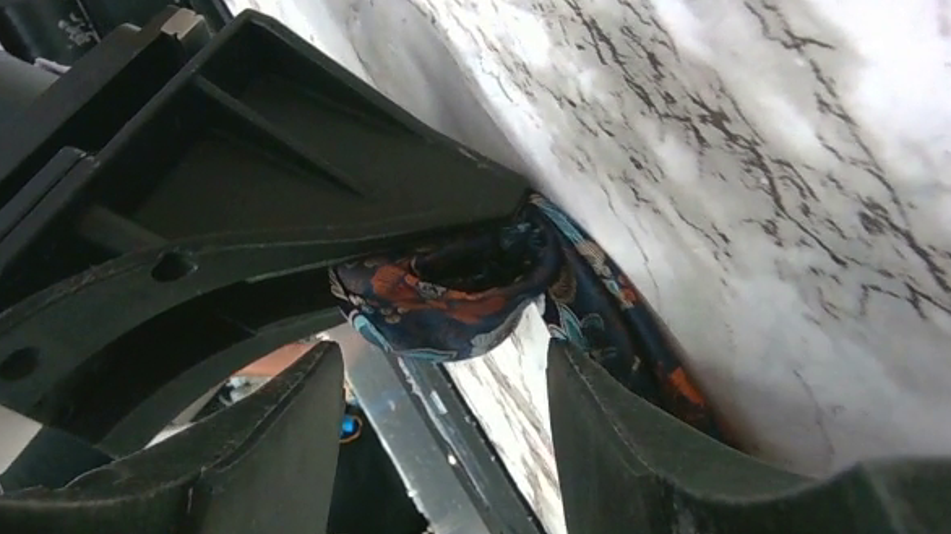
Is the gripper lined up with the fabric at (x=445, y=299) to within 20 mm? Answer: yes
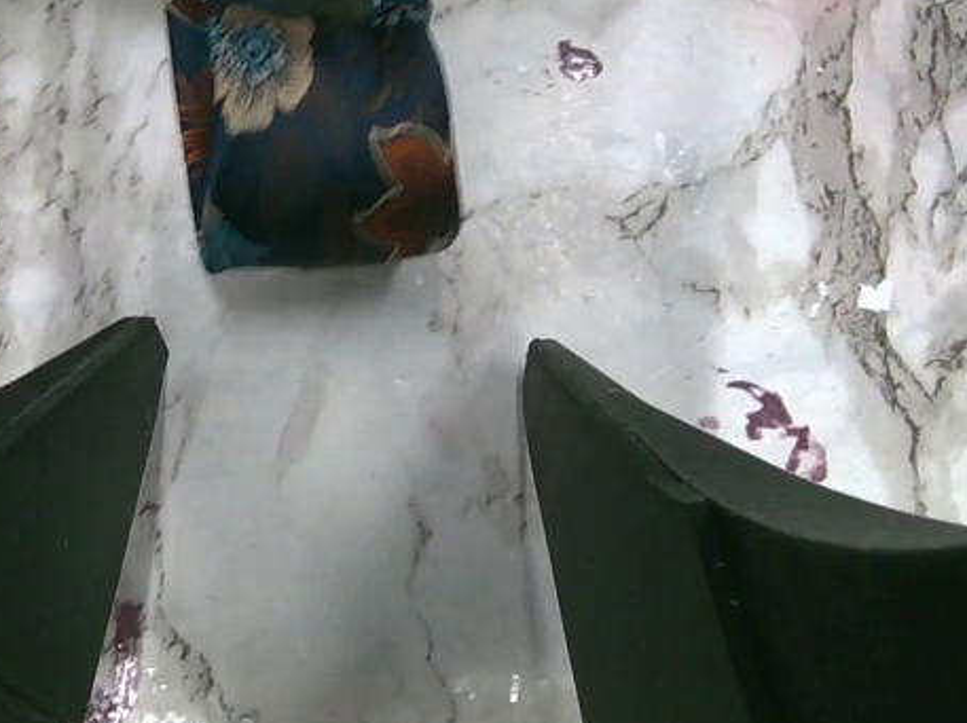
Is the gripper lined up with the fabric at (x=312, y=121) to within 20 mm? Answer: no
